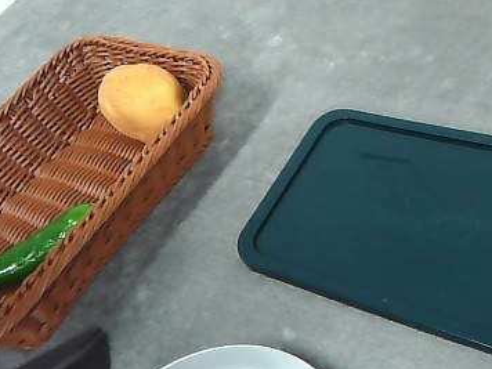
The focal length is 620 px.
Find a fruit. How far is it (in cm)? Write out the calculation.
Position in the image: (140, 94)
Edges: (113, 126), (161, 69)
Apparent size = √((161 − 113)² + (126 − 69)²) = 75 px
True size ≈ 6.2 cm
Distance from the camera = focal length × true size ÷ apparent size = 620 × 6.2 ÷ 75 = 51.3 cm
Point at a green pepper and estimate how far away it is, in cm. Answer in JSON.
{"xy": [4, 270], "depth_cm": 46.7}
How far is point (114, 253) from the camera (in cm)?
49.4
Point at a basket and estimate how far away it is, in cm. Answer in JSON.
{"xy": [44, 155], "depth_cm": 57.9}
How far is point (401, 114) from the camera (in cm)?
52.0
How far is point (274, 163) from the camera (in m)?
0.521
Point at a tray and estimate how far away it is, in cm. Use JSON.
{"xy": [487, 242], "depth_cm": 41.7}
